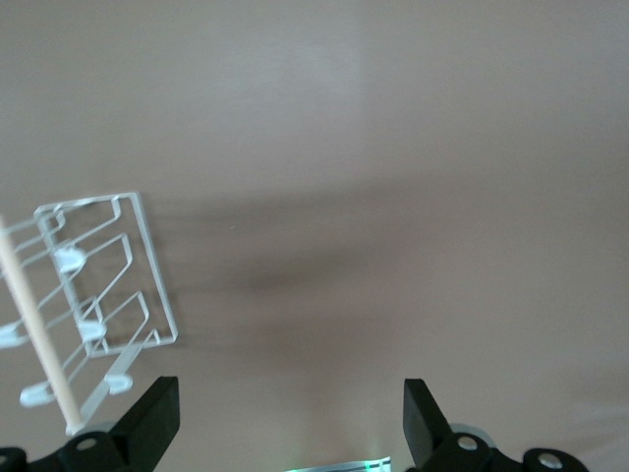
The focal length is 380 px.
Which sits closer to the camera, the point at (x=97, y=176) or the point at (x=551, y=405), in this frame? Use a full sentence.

In the comparison between the point at (x=97, y=176) and the point at (x=551, y=405), the closer to the camera is the point at (x=97, y=176).

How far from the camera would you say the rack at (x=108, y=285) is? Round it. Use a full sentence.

In this image, the depth of the rack at (x=108, y=285) is roughly 55 cm.

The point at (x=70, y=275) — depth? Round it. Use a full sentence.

The point at (x=70, y=275) sits 54 cm from the camera.

